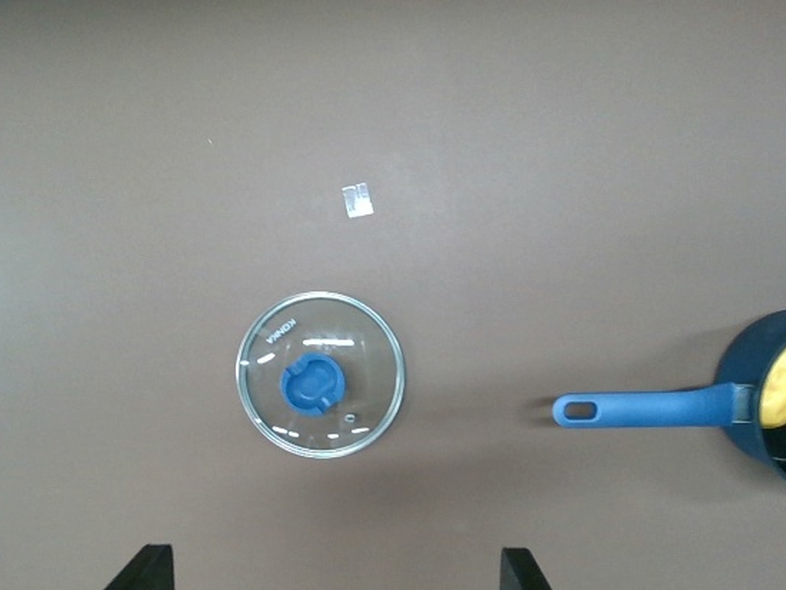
**What's the left-right separation from the fingertips to the blue knob, in millimetres? Tell me briefly.**
48 millimetres left to line up with the blue knob.

**Distance the end effector must still advance to draw level with the blue knob, in millimetres? Tell me briefly.**
Roughly 377 millimetres ahead of the tips.

**I want to point straight at the small pale scrap. In my camera view, up or down? Answer in a sentence.**
It has to go up to point at the small pale scrap.

